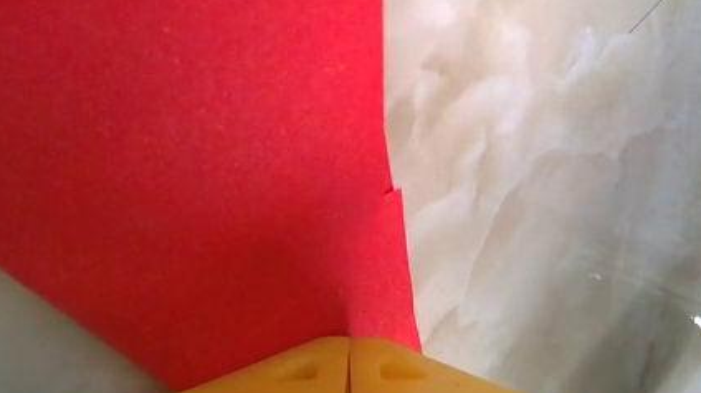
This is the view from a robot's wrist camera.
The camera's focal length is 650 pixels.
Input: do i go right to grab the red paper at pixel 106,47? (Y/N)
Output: N
